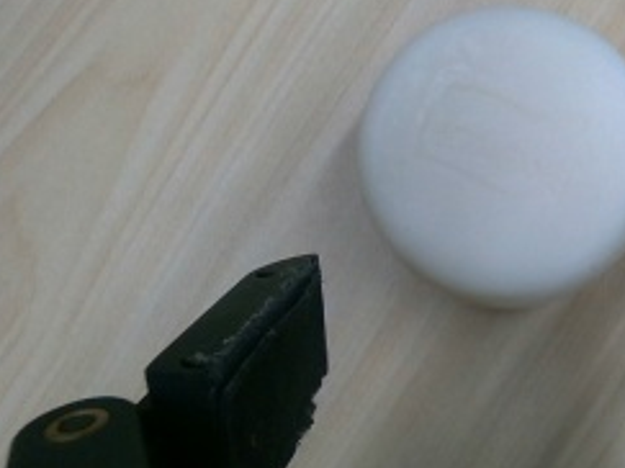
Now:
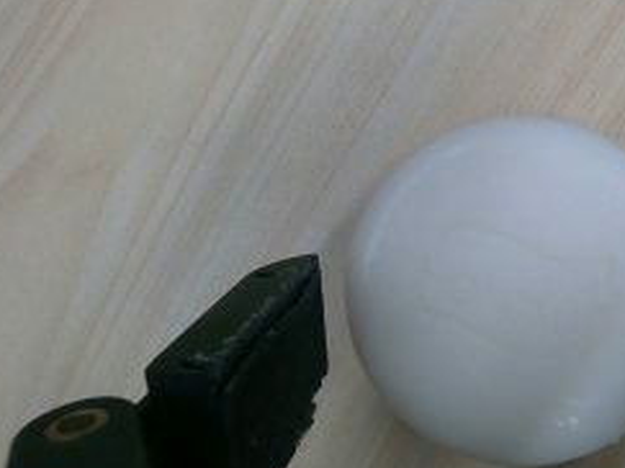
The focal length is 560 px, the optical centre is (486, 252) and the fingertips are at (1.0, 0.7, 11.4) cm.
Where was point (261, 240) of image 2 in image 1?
[282, 141]
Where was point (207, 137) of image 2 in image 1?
[241, 52]
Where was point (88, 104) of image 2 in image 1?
[140, 23]
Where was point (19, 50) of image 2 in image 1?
out of view
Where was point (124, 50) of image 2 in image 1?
out of view
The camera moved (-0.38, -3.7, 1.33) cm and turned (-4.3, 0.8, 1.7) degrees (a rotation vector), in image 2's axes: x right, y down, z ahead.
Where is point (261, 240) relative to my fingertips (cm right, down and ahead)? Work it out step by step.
Same point in image 1: (282, 141)
Lens distortion: small
Without the rotation = (282, 141) rotated by (4.3, -0.8, -1.7) degrees = (265, 102)
Disparity in y = 102 - 240 = -138 px
Pixels from centre = 102 - 252 = -150 px
Depth = (focal length × move down - pixels from centre × move ahead) / disparity = (560 × (-3.7) - (-150) × 1.33) / (-138) = (-2072 - (-199.5)) / (-138) = -1872.5 / (-138) = 13.6 cm
Right of the camera = (x - centre x) × depth / focal length = (261 - 486) × 13.6 / 560 = -5.5 cm
Down from the camera = (y - centre y) × depth / focal length = (240 - 252) × 13.6 / 560 = -0.3 cm
From the fingertips = (right, down, depth) - fingertips = (-5.5, -0.3, 13.6) - (1.0, 0.7, 11.4) = (-6.5, -1.0, 2.2) cm
Would closing now pinch that exact spot? no
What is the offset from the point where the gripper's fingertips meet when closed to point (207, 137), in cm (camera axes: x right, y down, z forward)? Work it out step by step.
Same point in image 1: (241, 52)
Lens distortion: small
Without the rotation = (241, 52) rotated by (4.3, -0.8, -1.7) degrees = (217, 10)
Disparity in y = 10 - 137 = -127 px
Pixels from centre = 10 - 252 = -242 px
Depth = (focal length × move down - pixels from centre × move ahead) / disparity = (560 × (-3.7) - (-242) × 1.33) / (-127) = (-2072 - (-321.86)) / (-127) = -1750.14 / (-127) = 13.8 cm
Right of the camera = (x - centre x) × depth / focal length = (207 - 486) × 13.8 / 560 = -6.9 cm
Down from the camera = (y - centre y) × depth / focal length = (137 - 252) × 13.8 / 560 = -2.8 cm
From the fingertips = (right, down, depth) - fingertips = (-6.9, -2.8, 13.8) - (1.0, 0.7, 11.4) = (-7.9, -3.5, 2.4) cm
Would closing now pinch that exact spot? no
